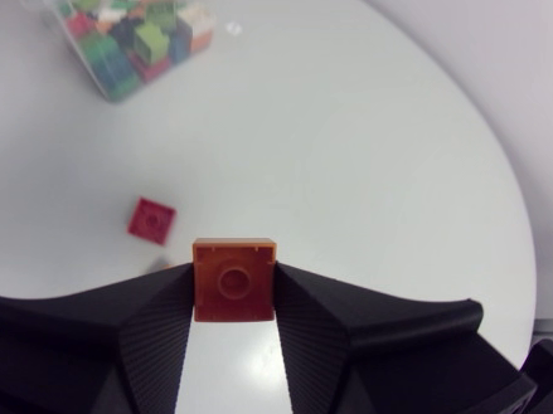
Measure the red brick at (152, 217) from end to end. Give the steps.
Real span ≈ 3.0 cm
Edge pixels: (145, 239), (157, 203)
Span in the image = √((157 − 145)² + (239 − 203)²) = 38 px
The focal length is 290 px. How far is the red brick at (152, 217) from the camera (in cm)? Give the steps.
Distance from the camera = focal length × real span ÷ span in the image = 290 × 3.0 ÷ 38 = 22.9 cm
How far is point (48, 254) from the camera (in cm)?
21.8
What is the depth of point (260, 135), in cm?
27.6
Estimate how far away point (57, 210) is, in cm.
22.9
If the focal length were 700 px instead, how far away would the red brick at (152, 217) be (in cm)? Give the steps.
Distance from the camera = focal length × real span ÷ span in the image = 700 × 3.0 ÷ 38 = 55.3 cm
